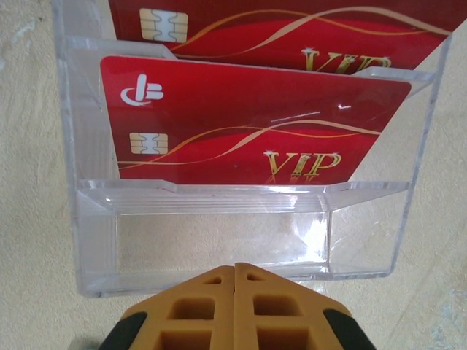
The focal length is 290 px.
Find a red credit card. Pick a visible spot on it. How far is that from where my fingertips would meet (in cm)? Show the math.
Where the fingertips would meet: at (233, 276), depth ≈ 9.4 cm
Red credit card: at (201, 123), depth ≈ 8.1 cm
Ahead = object depth - fingertip depth = 8.1 - 9.4 = -1.3 cm
Right of the fingertips ≈ -0.9 cm
Down from the fingertips ≈ -4.8 cm
Total distance = √(ahead² + right² + down²) = √((-1.3)² + (-0.9)² + (-4.8)²) = 5.1 cm
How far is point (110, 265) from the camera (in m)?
0.124
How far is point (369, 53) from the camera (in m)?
0.078
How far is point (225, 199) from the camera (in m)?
0.131
